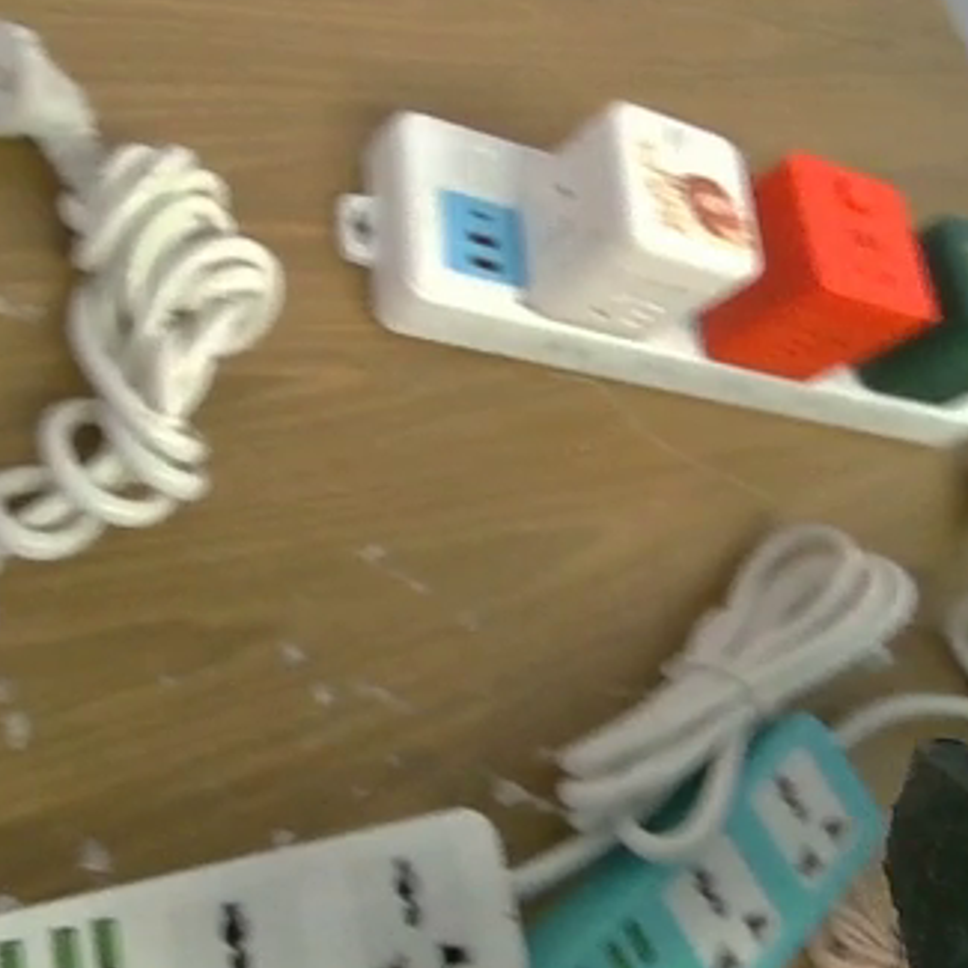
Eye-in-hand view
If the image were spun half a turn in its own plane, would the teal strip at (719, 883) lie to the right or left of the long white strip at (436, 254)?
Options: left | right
left
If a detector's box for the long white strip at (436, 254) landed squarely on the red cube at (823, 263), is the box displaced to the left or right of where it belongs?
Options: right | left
right
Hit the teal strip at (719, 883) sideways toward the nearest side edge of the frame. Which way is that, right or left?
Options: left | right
right
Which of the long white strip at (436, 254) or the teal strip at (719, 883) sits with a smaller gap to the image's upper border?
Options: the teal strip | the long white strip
the long white strip
